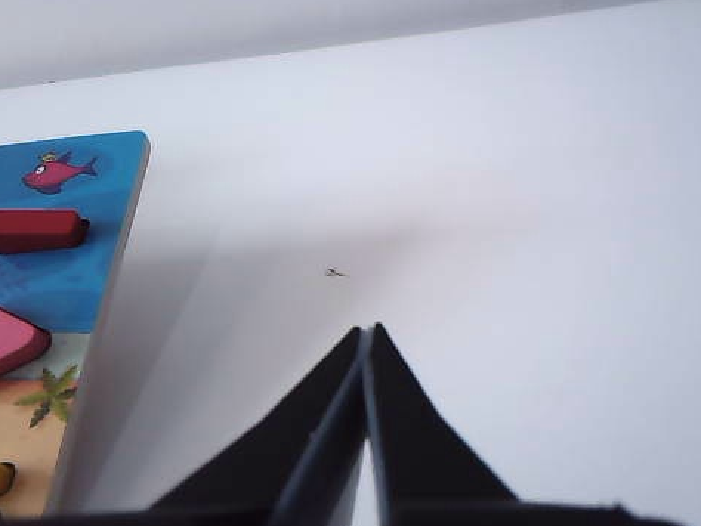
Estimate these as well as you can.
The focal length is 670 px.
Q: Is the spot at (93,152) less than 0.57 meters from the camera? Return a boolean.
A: true
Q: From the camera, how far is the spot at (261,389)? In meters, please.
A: 0.252 meters
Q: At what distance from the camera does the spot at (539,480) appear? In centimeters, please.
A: 20.0 centimeters
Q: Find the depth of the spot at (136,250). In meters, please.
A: 0.343 meters
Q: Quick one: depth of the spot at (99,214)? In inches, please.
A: 10.5 inches
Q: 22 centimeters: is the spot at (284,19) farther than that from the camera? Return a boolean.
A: true
